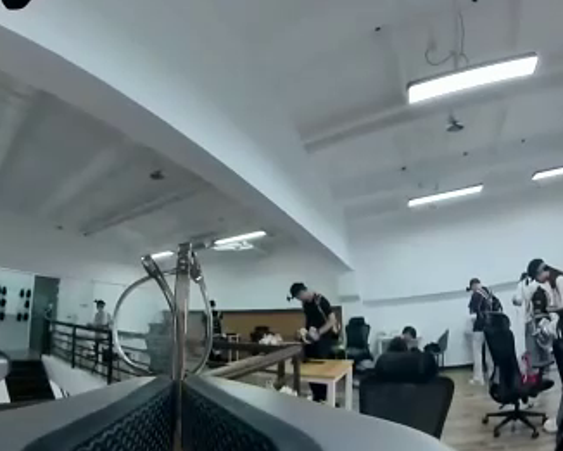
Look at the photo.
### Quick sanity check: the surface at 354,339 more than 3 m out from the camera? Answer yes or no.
Yes.

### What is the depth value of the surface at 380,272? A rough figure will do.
About 5.7 m.

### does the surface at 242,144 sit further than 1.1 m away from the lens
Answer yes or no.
Yes.

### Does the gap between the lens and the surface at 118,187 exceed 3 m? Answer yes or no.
Yes.

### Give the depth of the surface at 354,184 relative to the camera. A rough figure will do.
About 5.2 m.

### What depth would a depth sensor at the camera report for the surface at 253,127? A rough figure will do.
About 2.2 m.

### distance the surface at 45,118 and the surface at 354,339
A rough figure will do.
About 6.6 m.

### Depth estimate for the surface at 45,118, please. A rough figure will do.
About 2.3 m.

